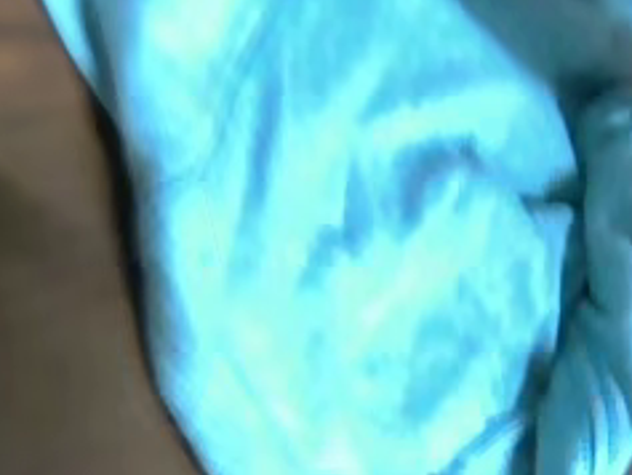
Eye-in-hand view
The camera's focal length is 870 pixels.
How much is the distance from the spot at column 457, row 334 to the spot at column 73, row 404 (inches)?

My estimate is 5.3 inches.

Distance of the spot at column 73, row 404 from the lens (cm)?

Estimated at 15.2 centimetres.

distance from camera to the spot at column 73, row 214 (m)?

0.162 metres, roughly.

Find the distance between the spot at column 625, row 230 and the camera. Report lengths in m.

0.317 metres or so.

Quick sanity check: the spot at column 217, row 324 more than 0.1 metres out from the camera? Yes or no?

yes

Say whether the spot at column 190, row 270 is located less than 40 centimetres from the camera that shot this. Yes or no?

yes

